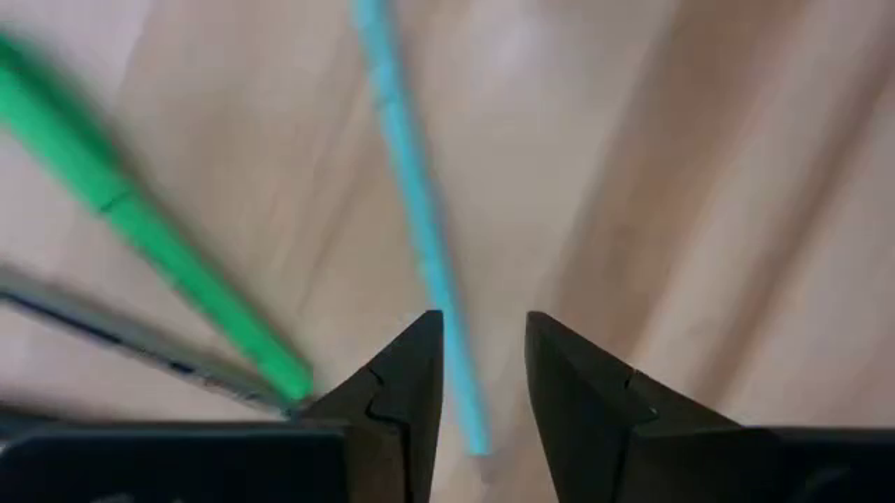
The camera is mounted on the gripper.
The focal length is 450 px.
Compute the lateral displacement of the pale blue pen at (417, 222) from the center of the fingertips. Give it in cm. Roughly 2.0 centimeters left for the pale blue pen at (417, 222).
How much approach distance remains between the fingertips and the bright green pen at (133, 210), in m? 0.020 meters more.
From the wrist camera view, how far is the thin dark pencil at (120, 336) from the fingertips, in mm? About 110 millimeters straight-line.
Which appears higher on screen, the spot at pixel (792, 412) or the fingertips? In the picture, the fingertips appear higher than the spot at pixel (792, 412).
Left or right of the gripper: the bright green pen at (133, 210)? Looks like left.
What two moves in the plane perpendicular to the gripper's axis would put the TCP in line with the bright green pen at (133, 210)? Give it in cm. Aligning the claw with the bright green pen at (133, 210) in the gripper's own frame takes 9.5 centimeters left and 2.6 centimeters up.
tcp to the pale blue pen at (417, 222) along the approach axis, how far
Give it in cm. Looks like 3.7 centimeters.
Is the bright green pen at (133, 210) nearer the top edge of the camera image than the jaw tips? Yes.
